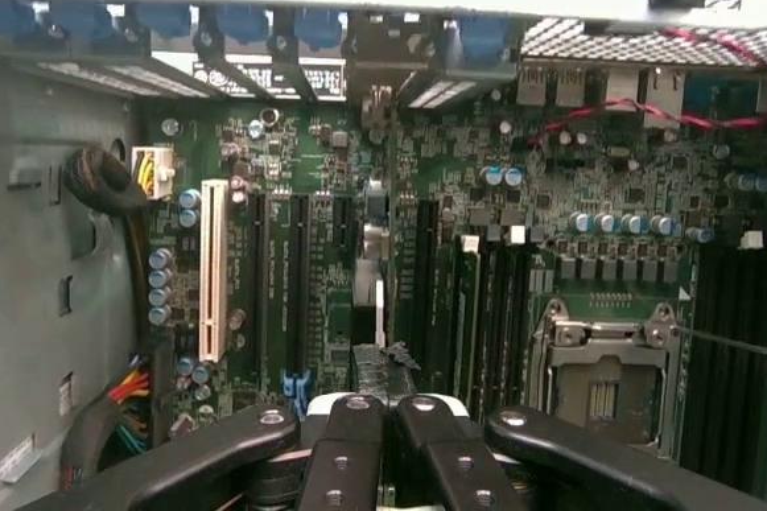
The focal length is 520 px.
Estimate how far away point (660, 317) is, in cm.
26.1
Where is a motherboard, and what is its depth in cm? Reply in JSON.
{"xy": [499, 239], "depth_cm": 24.1}
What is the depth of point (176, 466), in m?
0.085
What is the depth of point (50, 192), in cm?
18.5
